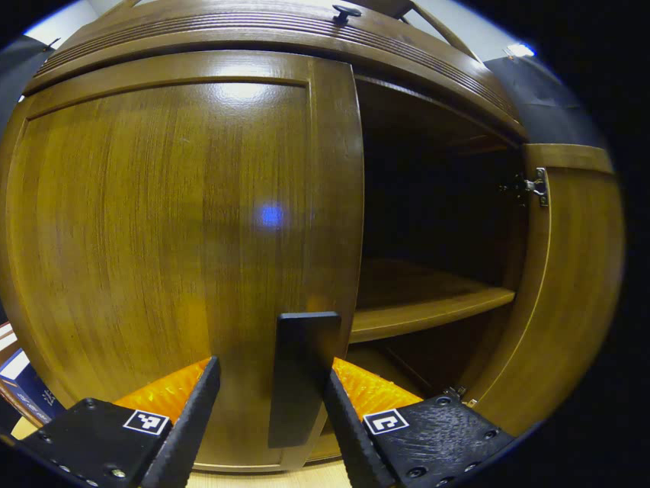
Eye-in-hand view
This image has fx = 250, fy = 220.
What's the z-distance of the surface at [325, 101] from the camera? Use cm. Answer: 12.3
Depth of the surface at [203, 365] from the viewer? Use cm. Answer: 10.6
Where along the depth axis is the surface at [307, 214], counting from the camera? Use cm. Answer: 13.2
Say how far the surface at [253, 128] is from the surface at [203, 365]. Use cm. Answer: 15.0
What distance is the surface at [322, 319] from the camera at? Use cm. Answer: 10.5
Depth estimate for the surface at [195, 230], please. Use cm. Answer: 11.2
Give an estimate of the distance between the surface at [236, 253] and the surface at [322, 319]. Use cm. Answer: 6.0
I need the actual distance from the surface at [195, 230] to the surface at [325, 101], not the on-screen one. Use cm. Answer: 11.3
